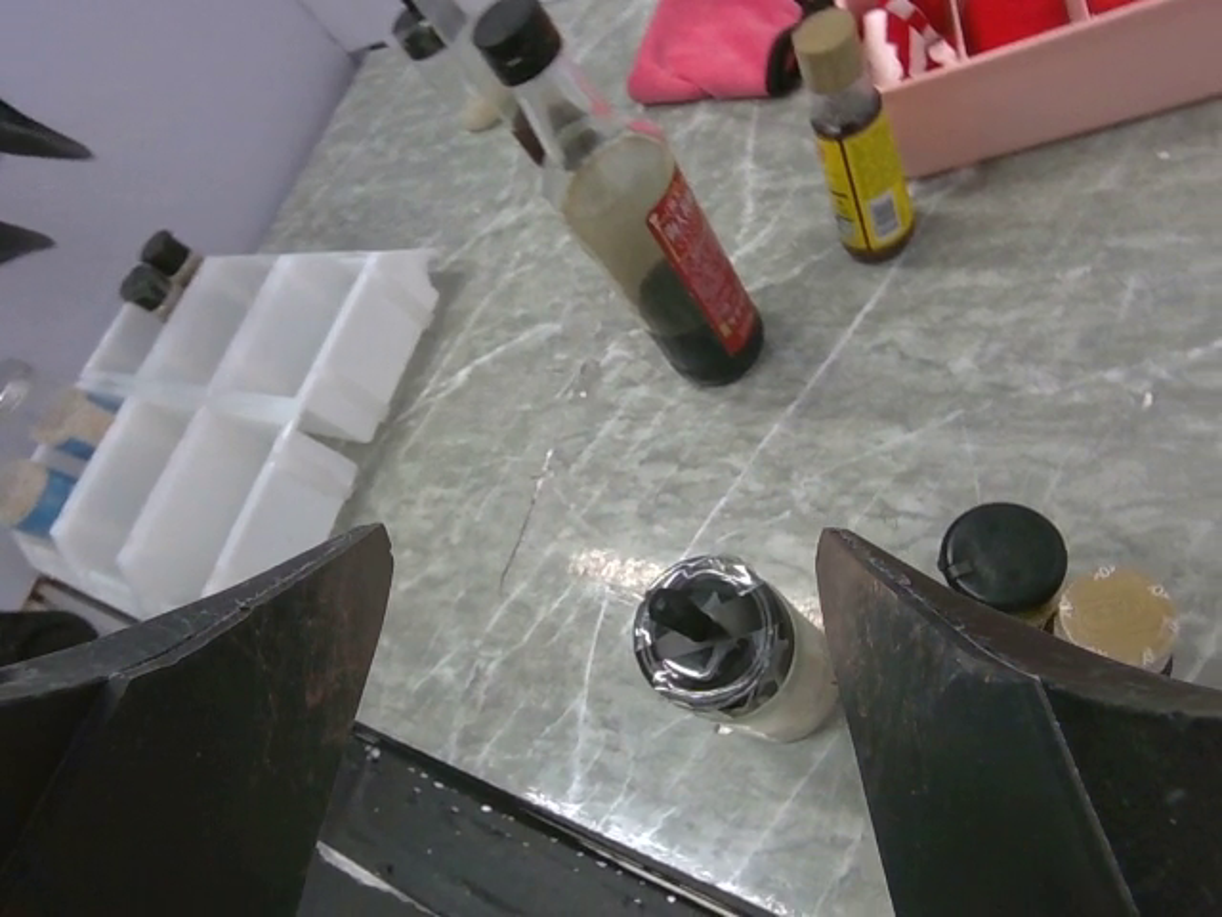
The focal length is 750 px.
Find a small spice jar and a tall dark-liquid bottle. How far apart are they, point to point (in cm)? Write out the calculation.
Small spice jar: pixel (1114, 612), depth ≈ 20.3 cm
Tall dark-liquid bottle: pixel (613, 180), depth ≈ 34.2 cm
Difference across the image ≈ 21.8 cm
Depth difference = 34.2 - 20.3 = 13.9 cm
Straight-line distance = sqrt(difference across the image^2 + depth difference^2) = sqrt(21.8^2 + 13.9^2) = 25.9 cm
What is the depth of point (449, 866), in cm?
42.3
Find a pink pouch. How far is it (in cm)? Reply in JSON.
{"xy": [707, 48], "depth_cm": 59.8}
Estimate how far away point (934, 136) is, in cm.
43.9
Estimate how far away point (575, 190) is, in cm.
34.8
